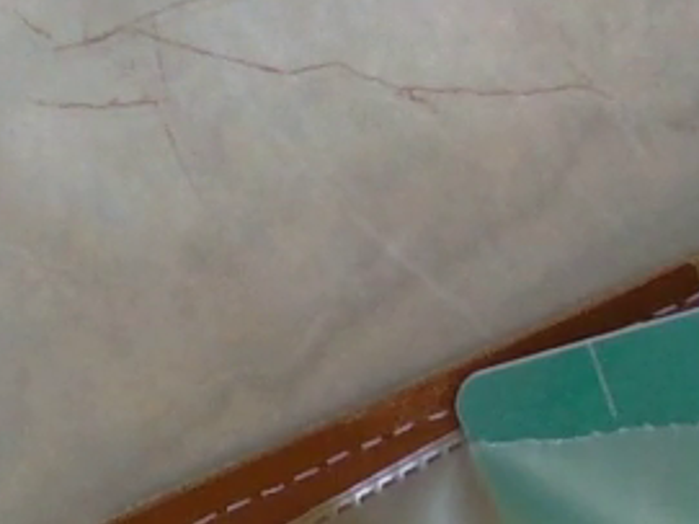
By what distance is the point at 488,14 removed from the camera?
8.2 centimetres

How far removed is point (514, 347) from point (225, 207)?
0.027 meters

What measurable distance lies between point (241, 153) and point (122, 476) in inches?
1.14

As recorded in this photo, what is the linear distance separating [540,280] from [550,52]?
0.019 meters

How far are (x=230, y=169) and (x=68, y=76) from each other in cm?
1.4

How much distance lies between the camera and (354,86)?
0.082 metres

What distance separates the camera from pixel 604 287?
0.087 meters

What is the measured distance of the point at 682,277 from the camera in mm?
86

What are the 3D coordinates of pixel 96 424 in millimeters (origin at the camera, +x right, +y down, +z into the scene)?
(-21, 14, 85)

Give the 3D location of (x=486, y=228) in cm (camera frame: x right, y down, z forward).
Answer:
(1.2, -0.3, 8.5)

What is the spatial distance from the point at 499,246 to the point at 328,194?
0.015 meters

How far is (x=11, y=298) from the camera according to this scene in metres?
0.082

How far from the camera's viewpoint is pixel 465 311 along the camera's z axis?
86mm

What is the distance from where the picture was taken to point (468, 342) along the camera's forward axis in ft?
0.284

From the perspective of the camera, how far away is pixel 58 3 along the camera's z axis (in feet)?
0.257

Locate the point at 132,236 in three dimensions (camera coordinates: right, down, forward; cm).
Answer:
(-1.7, -0.2, 8.2)

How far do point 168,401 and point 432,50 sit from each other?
36 millimetres

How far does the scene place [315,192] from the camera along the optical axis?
8.3 cm
